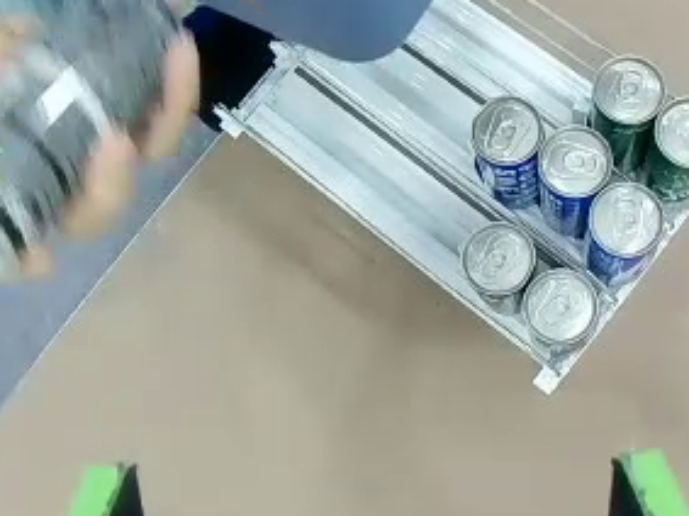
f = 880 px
Input: Which is farther from the spot the photo was taken from, the point at (605, 139) or the point at (220, 237)? Answer in JSON.
Output: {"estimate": "point at (220, 237)"}
Input: I'd like to know the distance between the point at (439, 303) and the point at (110, 247). Give it in cm. Answer in JSON.
Output: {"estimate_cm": 120}
Input: Give me the depth of the point at (135, 414). Give it in cm. Answer in JSON.
Output: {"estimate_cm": 77}
Input: How far does the camera sit from the point at (536, 475) in cm? Answer in JSON.
Output: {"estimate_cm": 68}
Input: Need the closer of the point at (3, 417) and the point at (110, 247) to the camera. Answer in JSON.
Output: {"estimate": "point at (3, 417)"}
